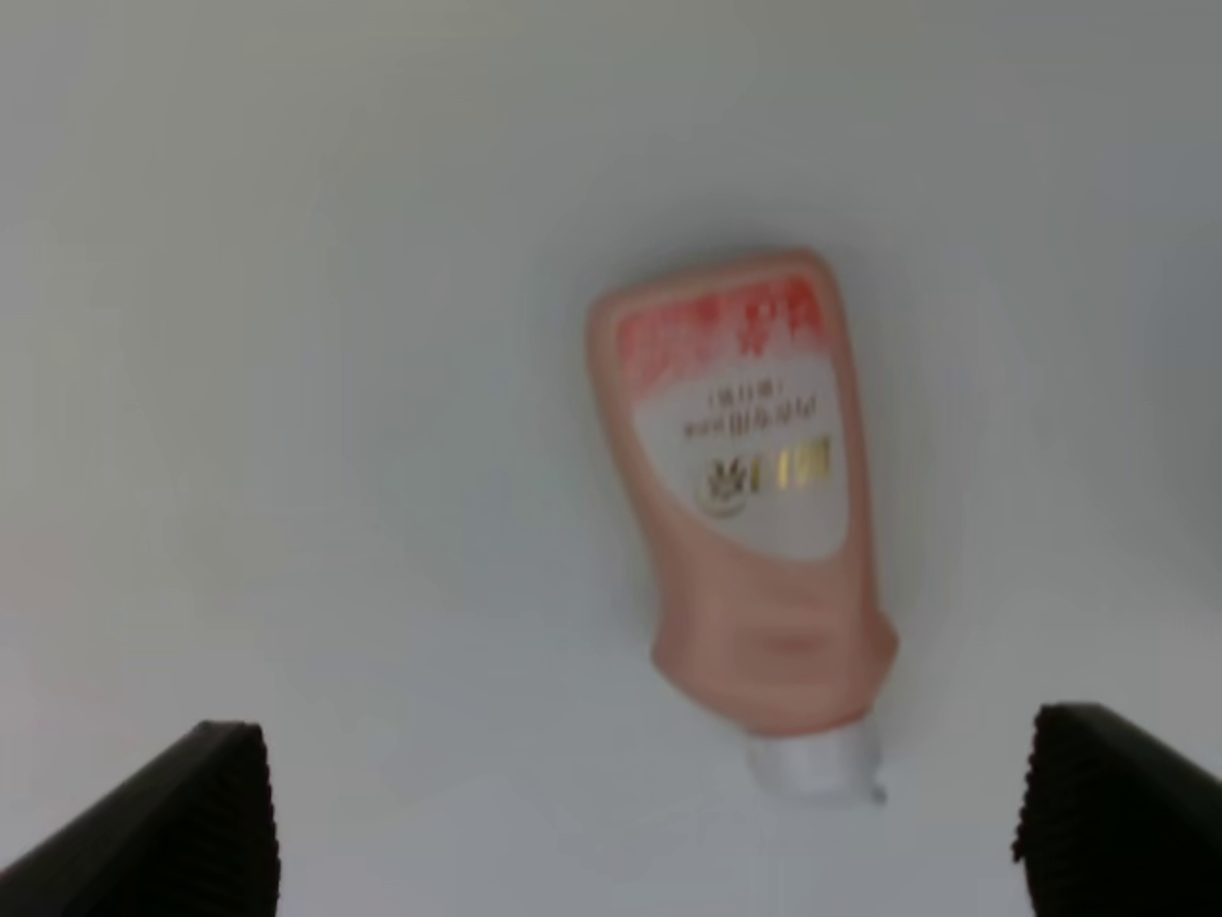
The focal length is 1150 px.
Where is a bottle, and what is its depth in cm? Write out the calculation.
Location: (722, 377)
Opposite edges: (703, 272), (807, 793)
Apparent size = √((807 - 703)² + (793 - 272)²) = 531 px
Real size ≈ 10.8 cm
Depth = focal length · real size / apparent size = 1150 · 10.8 / 531 = 23.4 cm
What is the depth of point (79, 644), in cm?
26.2
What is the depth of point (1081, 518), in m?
0.260
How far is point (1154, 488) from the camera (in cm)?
26.0
